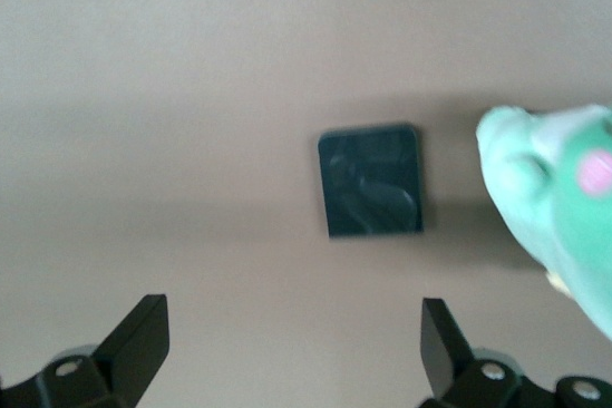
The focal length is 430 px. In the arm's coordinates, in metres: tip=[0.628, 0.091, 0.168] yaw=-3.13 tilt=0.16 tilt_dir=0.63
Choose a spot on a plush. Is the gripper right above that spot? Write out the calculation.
Plush: at (604, 229)
Where the gripper would land: (339, 183)
Error right in the image: about 0.115 m
Error up in the image: about 0.028 m, after correcting for the viewing angle (in raw pixels, the point is below the landing spot)
Image right, in the arm's axes = (cos(yaw), sin(yaw)) = (cos(-3.13), sin(-3.13)) = (-1.000, -0.012)
Image up, in the arm's axes = (-sin(yaw), cos(yaw)) = (0.012, -1.000)
Move = error right * image right + error up * image up = 0.115 * (-1.000, -0.012) + 0.028 * (0.012, -1.000) = (-0.115, -0.029) m
Goal = tip + move = (0.628, 0.091) + (-0.115, -0.029) = (0.513, 0.062) m
Distance to move = sqrt((-0.115)^2 + (-0.029)^2) = 0.119 m
Lined up (within 0.02 m)? 0.119 >= 0.02, so no
